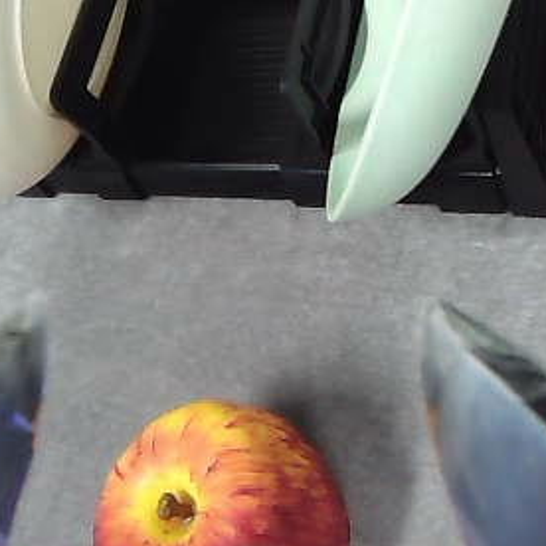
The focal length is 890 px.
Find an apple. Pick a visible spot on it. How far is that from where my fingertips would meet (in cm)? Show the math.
Where the fingertips would meet: at (236, 325), depth ≈ 13.4 cm
Apple: at (218, 515), depth ≈ 24.7 cm
Ahead = object depth - fingertip depth = 24.7 - 13.4 = 11.3 cm
Right of the fingertips ≈ -0.5 cm
Down from the fingertips ≈ 7.4 cm
Total distance = √(ahead² + right² + down²) = √(11.3² + (-0.5)² + 7.4²) = 13.5 cm
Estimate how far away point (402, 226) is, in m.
0.34
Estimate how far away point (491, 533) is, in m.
0.11
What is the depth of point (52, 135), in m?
0.35
